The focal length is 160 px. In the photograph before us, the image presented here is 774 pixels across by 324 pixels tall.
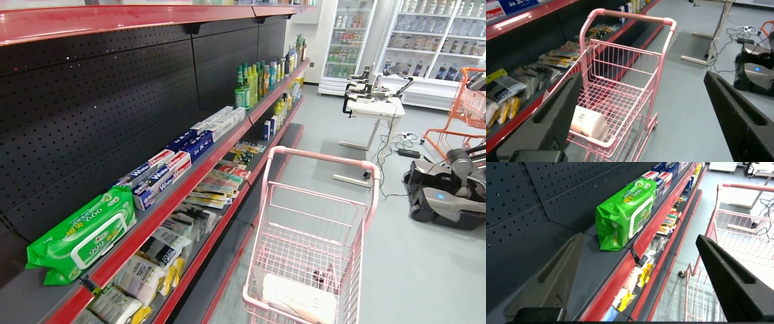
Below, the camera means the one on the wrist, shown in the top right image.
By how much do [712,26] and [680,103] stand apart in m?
1.635

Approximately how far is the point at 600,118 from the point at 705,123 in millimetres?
1077

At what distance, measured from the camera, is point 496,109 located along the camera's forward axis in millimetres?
757

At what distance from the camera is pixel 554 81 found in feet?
3.136

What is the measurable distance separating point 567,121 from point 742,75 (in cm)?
167.7

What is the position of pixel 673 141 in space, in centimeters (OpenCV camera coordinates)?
(31.7, 44.8, 117.4)

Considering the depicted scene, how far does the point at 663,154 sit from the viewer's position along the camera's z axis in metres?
1.108

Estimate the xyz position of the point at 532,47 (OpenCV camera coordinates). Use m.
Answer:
(-0.621, -0.215, 1.016)

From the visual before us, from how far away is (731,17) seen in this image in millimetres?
2653

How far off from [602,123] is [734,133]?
0.470 m

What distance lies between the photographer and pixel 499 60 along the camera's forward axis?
0.869 m

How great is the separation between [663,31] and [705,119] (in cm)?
142.3

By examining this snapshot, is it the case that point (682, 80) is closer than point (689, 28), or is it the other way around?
point (682, 80)

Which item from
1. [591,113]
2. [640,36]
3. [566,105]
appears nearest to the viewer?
[566,105]

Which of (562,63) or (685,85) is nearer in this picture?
(562,63)

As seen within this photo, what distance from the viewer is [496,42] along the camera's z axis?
83.3 cm

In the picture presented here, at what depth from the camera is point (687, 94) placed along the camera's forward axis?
1.497m

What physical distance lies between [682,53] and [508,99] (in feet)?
5.632

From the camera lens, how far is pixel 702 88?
1.549 meters

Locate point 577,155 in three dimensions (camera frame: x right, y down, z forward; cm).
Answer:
(-38.3, 53.3, 114.1)

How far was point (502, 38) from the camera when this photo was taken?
0.855m

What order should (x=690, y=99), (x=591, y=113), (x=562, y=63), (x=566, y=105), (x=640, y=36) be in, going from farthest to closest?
(x=640, y=36), (x=690, y=99), (x=562, y=63), (x=591, y=113), (x=566, y=105)

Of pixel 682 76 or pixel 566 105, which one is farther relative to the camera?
pixel 682 76
